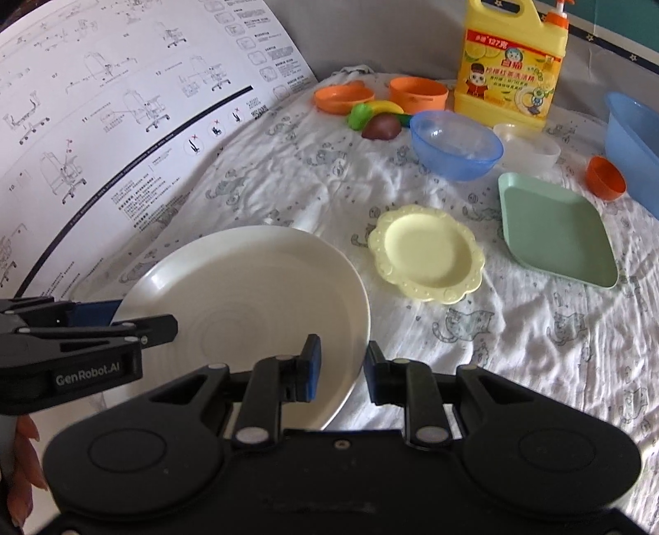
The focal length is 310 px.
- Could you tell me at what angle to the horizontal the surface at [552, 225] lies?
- 1°
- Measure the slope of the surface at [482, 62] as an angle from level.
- 87°
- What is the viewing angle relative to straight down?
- 37°
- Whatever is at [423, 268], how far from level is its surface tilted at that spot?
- 8°
